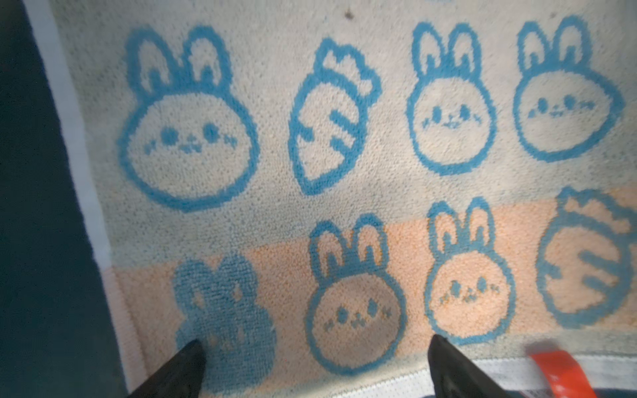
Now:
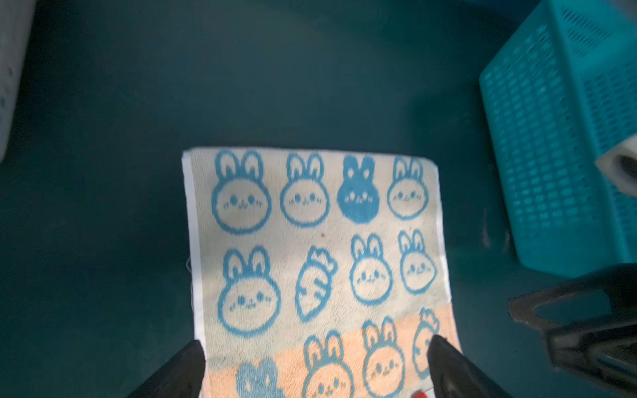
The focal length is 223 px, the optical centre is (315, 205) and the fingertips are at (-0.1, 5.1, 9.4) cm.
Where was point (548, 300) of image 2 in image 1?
out of view
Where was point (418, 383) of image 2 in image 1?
[552, 331]
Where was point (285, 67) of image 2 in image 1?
out of view
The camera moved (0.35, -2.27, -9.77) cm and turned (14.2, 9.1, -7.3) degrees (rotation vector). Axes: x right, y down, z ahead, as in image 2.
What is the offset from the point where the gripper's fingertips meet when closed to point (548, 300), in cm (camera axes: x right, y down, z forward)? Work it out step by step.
Same point in image 1: out of view, so can't triangulate
Estimated depth ≈ 16.7 cm
Right of the camera ≈ 17.6 cm
Down from the camera ≈ 6.6 cm
Offset = (right, down, depth) - fingertips = (17.6, 6.6, 16.7) - (-0.1, 5.1, 9.4) = (17.7, 1.5, 7.3) cm
Between the fingers? no
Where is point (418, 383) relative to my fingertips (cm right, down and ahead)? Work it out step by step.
Same point in image 1: (552, 331)
Lens distortion: small
Corrected for the turn = (552, 331) rotated by (-14.2, -9.1, 7.3) degrees = (502, 421)
Parallax in x = 502 - 418 = 84 px
Pixels from centre = 502 - 315 = 187 px
Depth = (focal length * move right - pixels from centre * move ahead) / parallax = (223 * 0.35 - 187 * (-9.77)) / 84 = (78.05 - (-1826.99)) / 84 = 1905.04 / 84 = 22.7 cm
Right of the camera ≈ 10.6 cm
Down from the camera ≈ 17.0 cm
Offset = (right, down, depth) - fingertips = (10.6, 17.0, 22.7) - (-0.1, 5.1, 9.4) = (10.7, 11.9, 13.3) cm
Between the fingers? no
